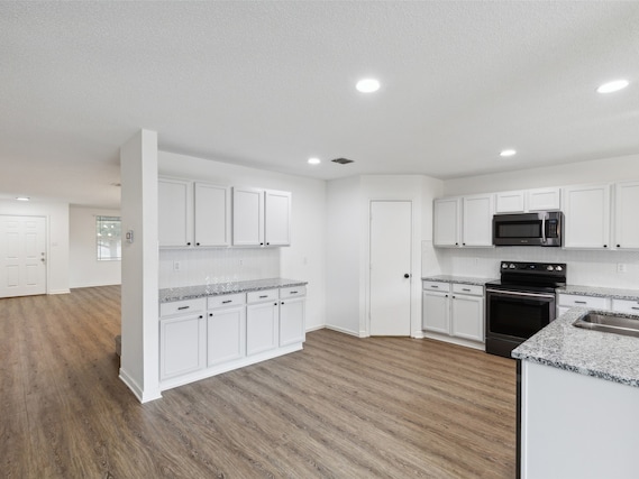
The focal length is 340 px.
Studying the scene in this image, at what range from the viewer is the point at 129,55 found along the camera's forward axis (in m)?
1.91

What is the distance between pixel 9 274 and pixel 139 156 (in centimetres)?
815

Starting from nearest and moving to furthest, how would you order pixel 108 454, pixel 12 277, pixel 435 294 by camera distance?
pixel 108 454 → pixel 435 294 → pixel 12 277

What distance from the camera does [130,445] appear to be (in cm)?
251

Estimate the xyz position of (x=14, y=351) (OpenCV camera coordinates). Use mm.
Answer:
(-3995, 1473, 4644)

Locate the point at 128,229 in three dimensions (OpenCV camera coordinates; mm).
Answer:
(-1896, -100, 3485)

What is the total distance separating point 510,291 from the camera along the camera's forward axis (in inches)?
163

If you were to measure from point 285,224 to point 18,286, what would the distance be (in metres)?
8.11

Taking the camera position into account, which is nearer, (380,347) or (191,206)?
(191,206)

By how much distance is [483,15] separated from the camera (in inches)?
58.7

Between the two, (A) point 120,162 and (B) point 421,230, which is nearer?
(A) point 120,162

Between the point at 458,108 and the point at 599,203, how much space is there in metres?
2.59

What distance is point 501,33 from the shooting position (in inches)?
63.5

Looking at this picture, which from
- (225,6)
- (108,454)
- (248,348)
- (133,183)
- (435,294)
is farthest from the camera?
(435,294)

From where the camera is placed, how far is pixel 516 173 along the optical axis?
474 centimetres

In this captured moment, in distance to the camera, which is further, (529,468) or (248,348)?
(248,348)

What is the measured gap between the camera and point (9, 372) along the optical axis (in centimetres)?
390

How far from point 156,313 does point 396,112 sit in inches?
108

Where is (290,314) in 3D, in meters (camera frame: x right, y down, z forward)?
(-0.37, 0.97, 4.43)

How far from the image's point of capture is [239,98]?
96.2 inches

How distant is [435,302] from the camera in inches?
194

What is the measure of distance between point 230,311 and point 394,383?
75.4 inches

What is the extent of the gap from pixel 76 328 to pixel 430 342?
5.67 metres
